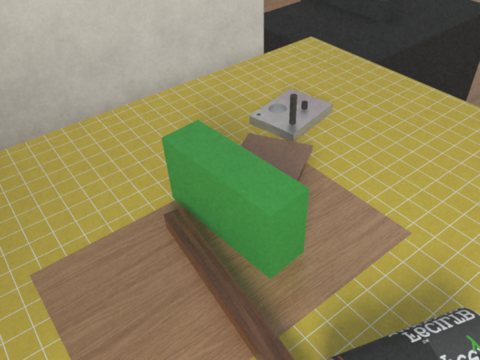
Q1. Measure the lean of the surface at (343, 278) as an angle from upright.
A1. about 90°

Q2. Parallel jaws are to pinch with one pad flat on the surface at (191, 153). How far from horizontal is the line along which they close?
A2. about 89°

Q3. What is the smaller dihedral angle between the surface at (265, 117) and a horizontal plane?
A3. about 1°

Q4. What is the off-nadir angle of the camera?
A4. about 49°

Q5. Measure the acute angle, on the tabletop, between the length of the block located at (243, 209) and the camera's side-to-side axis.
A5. about 48°

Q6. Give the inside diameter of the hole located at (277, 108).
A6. about 0.03 meters

